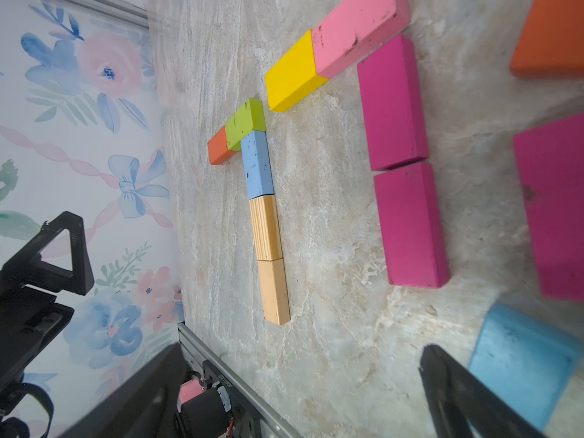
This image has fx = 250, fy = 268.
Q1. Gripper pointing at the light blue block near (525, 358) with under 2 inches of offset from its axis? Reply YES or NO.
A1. NO

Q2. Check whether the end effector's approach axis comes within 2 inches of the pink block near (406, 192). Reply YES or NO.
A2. NO

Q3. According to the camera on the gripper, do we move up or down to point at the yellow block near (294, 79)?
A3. up

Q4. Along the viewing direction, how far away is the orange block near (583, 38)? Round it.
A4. ~3 inches

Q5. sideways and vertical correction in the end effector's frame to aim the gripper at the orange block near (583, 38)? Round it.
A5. 4 inches to the right, 4 inches up

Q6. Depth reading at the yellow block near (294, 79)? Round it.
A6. ~8 inches

